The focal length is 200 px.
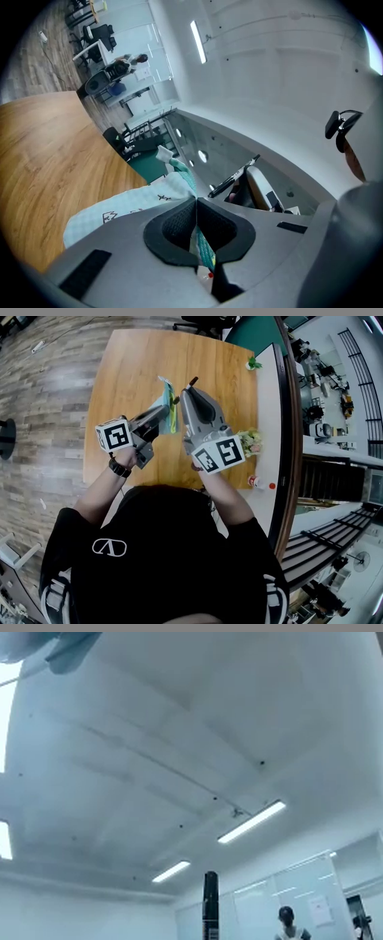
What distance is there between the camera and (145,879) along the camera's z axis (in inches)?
216.08

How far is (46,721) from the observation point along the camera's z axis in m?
2.700

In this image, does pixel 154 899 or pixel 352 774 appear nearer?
pixel 352 774

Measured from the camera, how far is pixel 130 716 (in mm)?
2869

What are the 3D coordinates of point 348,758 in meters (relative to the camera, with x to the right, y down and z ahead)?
(2.755, -0.679, 3.194)

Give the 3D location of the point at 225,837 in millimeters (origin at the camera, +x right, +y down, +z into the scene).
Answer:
(583, 862, 3352)

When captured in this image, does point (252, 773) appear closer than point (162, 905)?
Yes

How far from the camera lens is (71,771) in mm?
3309

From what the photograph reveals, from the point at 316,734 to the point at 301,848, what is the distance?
2.084 meters

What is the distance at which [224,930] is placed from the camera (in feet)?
12.404

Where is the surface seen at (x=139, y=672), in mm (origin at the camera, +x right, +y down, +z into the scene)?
(-626, -1403, 2500)

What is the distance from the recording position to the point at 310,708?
278.6cm

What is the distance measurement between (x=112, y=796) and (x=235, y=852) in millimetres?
3059

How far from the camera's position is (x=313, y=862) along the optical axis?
123.05 inches

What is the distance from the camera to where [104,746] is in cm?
312.1

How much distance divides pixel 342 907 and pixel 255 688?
3508 mm

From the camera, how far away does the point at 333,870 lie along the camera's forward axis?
9.084 feet

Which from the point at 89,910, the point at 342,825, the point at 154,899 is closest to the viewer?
the point at 342,825

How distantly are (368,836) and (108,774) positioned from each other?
4.546 meters

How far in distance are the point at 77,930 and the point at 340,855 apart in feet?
23.105

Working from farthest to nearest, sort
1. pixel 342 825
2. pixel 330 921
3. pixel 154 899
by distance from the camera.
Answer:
1. pixel 154 899
2. pixel 342 825
3. pixel 330 921

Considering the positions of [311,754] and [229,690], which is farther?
[311,754]

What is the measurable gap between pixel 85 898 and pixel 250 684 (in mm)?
5605
